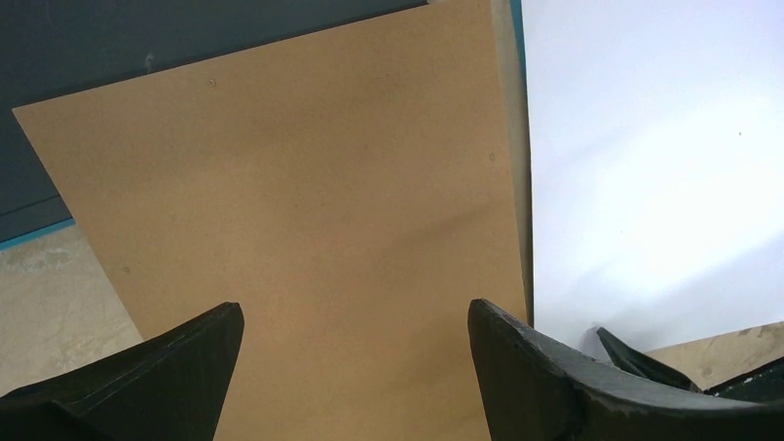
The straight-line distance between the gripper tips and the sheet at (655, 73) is 376 millimeters.
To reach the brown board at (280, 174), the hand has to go left.
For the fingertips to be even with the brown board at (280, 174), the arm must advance 146 millimeters.
